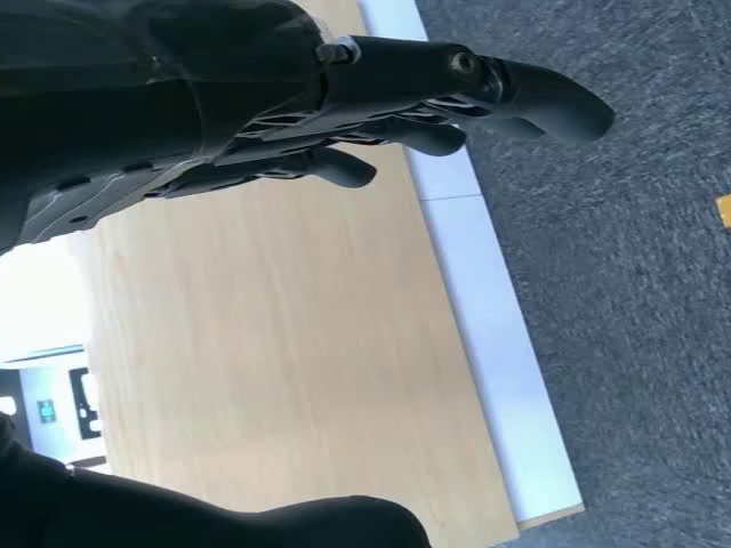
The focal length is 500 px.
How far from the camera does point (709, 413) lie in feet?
2.04

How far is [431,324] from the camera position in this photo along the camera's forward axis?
2.955 ft

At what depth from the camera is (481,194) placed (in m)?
0.97

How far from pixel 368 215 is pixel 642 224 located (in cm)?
46.1

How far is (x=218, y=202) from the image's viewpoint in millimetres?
876

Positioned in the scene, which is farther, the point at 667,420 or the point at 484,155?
the point at 484,155

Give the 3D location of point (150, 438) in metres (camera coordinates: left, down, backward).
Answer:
(0.330, 0.254, -0.781)

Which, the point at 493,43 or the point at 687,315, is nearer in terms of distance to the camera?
the point at 687,315

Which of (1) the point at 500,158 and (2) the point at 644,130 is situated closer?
(2) the point at 644,130

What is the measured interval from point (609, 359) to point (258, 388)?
56.4 centimetres

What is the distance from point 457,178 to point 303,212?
0.31m

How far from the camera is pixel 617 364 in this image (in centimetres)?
73.7

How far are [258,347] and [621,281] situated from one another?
1.921 feet

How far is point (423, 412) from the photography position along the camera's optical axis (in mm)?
864

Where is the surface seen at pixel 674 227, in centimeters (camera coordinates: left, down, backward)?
(-41.7, -6.3, -63.7)

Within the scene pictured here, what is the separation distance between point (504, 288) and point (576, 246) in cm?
18.7

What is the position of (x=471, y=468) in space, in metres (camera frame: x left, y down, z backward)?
(-0.187, 0.344, -0.858)

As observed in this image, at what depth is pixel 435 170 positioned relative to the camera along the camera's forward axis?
3.125ft

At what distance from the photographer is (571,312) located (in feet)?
2.63

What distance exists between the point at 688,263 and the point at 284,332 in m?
0.62

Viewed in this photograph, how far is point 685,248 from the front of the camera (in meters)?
0.62
